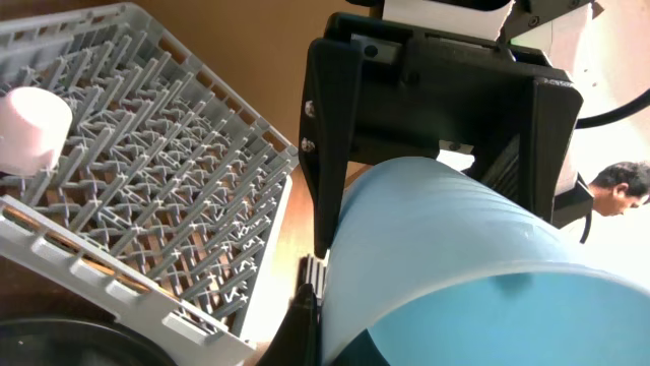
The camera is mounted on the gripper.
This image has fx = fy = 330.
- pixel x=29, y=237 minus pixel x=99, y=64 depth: -8.6 in
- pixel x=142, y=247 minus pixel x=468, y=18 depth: 11.6 in
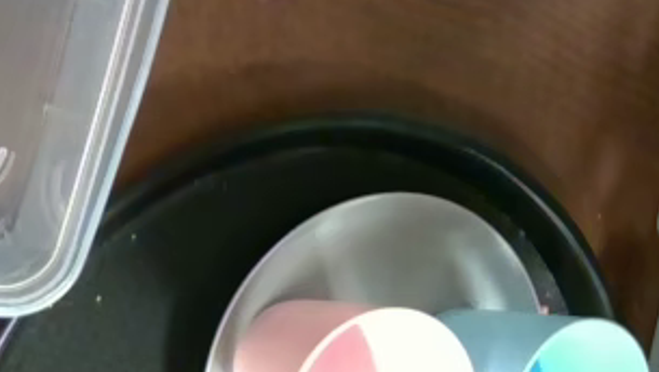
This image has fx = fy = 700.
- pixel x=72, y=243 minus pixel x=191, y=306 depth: -4.7 in
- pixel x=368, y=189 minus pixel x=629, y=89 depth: -3.4 in
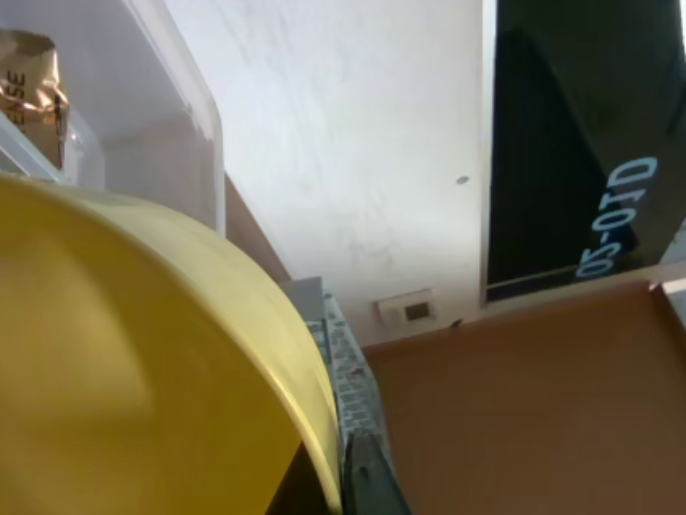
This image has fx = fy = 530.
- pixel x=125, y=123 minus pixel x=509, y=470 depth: -28.5 in
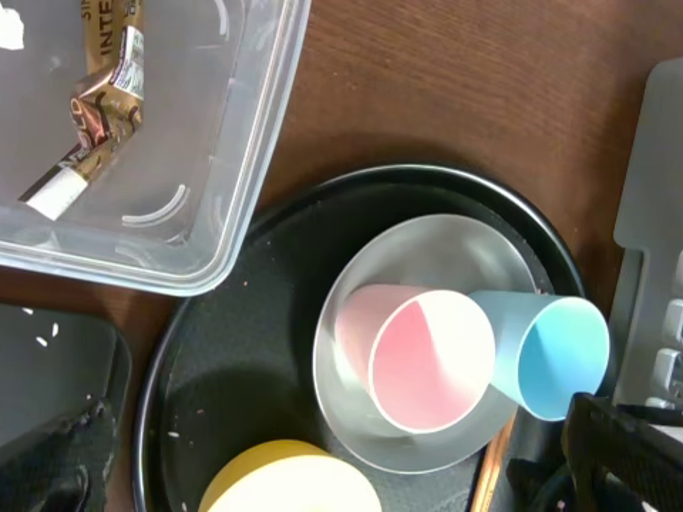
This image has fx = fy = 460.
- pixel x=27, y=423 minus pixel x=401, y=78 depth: -2.7 in
